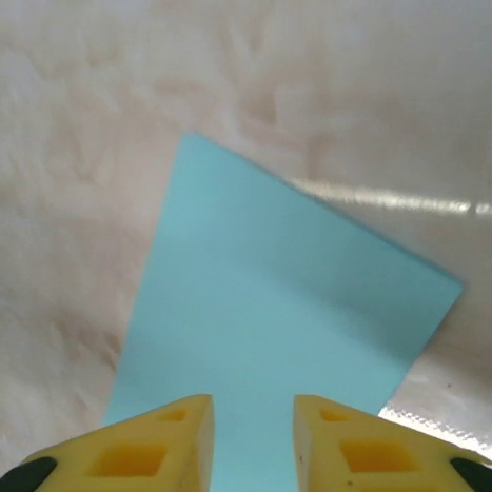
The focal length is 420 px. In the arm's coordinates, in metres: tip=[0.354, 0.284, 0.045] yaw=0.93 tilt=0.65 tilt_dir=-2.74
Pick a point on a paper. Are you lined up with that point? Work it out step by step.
Paper: pixel (271, 299)
Spot straight below the gripper: (320, 362)
Offset right in the image ≈ -0.016 m
Offset up in the image ≈ 0.017 m
Image right, in the arm's axes = (cos(yaw), sin(yaw)) = (cos(0.93), sin(0.93)) = (0.598, 0.802)
Image up, in the arm's axes = (-sin(yaw), cos(yaw)) = (-0.802, 0.598)
Move = offset right × image right + offset up × image up = -0.016 × (0.598, 0.802) + 0.017 × (-0.802, 0.598) = (-0.023, -0.003) m
New position = tip + move = (0.354, 0.284) + (-0.023, -0.003) = (0.331, 0.281) m
Distance to move = √((-0.023)² + (-0.003)²) = 0.023 m
Lined up (within 0.02 m)? 0.023 ≥ 0.02, so no
